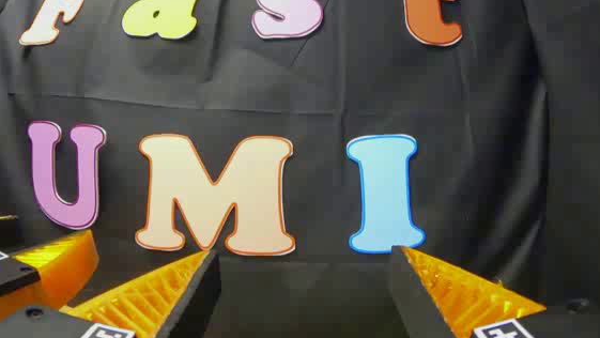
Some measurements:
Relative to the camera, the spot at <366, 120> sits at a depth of 0.802 m.
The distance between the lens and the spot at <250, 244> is 0.749 m.
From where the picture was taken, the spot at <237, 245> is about 0.748 m away.
